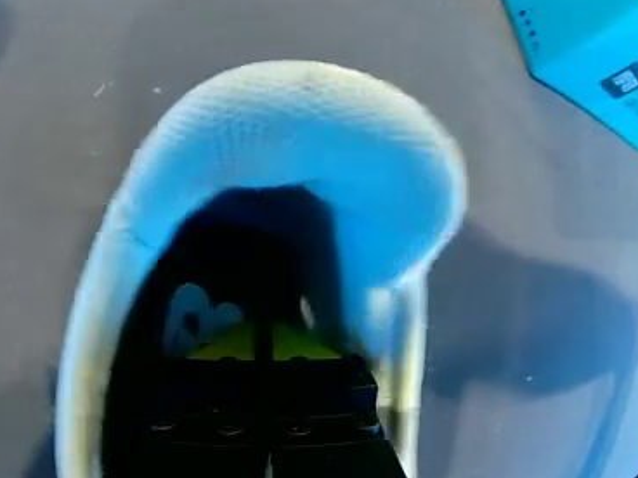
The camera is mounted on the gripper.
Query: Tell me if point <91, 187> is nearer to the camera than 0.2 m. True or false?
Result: true
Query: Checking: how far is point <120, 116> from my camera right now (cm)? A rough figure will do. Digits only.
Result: 13
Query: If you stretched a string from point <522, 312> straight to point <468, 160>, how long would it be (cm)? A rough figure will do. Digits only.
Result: 11
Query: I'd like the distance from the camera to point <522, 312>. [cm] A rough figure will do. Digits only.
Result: 22
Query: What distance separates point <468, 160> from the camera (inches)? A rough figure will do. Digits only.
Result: 8
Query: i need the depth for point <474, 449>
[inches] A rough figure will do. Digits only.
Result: 8
